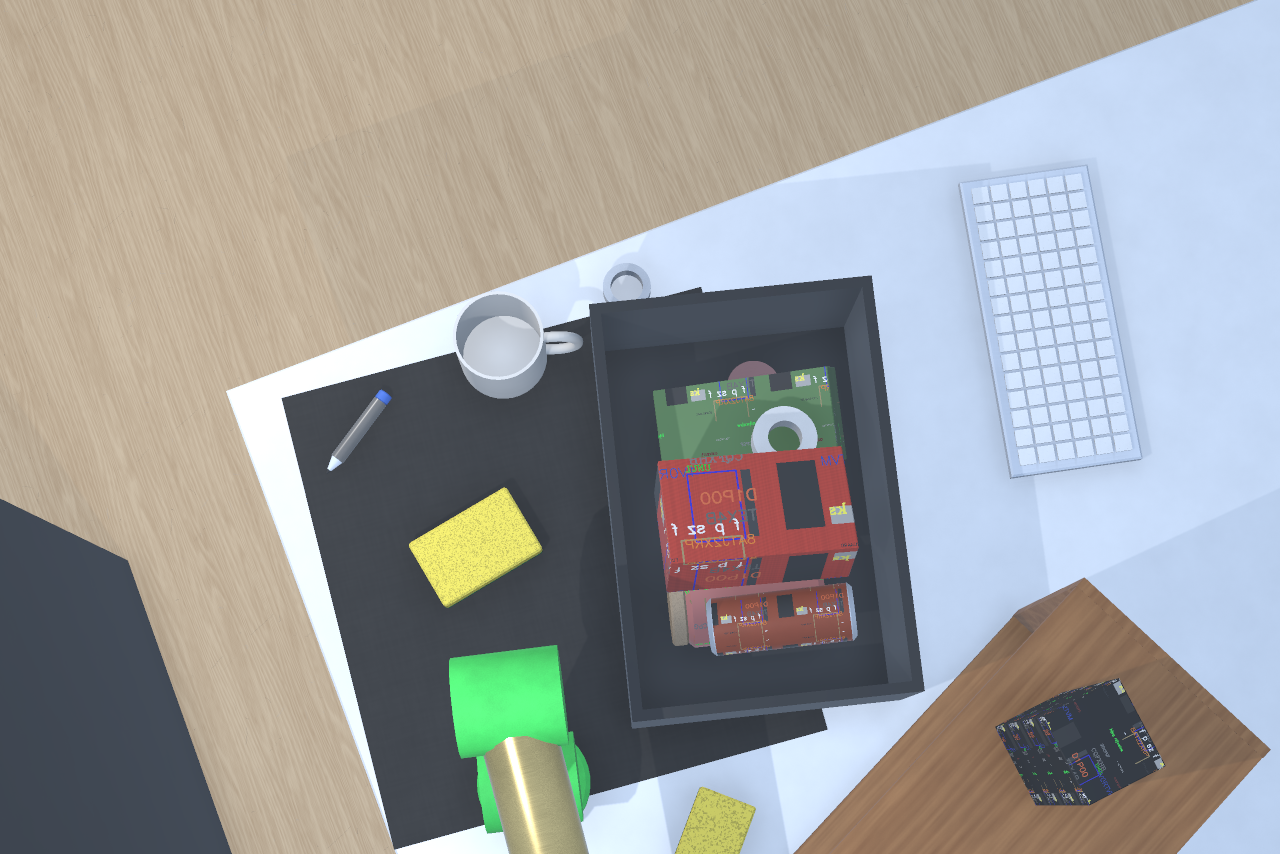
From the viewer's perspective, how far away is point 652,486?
6.872 ft

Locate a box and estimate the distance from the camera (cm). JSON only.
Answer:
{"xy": [755, 519], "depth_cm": 189.1}

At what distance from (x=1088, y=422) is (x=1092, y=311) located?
0.364 feet

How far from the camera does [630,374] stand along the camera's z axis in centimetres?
211.4

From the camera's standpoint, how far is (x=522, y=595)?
2.078 meters

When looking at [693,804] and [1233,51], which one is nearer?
[693,804]

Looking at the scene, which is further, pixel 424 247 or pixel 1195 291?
pixel 424 247

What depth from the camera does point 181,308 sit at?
285.0 cm

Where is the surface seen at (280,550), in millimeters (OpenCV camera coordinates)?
(-469, 161, 2795)

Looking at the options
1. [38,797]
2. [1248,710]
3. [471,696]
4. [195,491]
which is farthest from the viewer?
[195,491]

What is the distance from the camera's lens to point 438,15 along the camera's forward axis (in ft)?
9.589

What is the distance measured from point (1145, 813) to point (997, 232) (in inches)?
25.16

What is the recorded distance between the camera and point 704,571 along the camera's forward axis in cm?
189.3

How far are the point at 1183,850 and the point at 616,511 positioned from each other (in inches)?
25.26

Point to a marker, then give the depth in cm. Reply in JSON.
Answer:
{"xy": [359, 429], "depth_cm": 209.1}

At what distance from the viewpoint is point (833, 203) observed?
2.149 meters

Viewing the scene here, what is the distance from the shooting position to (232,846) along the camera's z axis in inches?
107.47

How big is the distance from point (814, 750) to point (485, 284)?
1017 mm

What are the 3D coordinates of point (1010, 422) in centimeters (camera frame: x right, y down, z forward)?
(36.2, -0.4, 209.7)
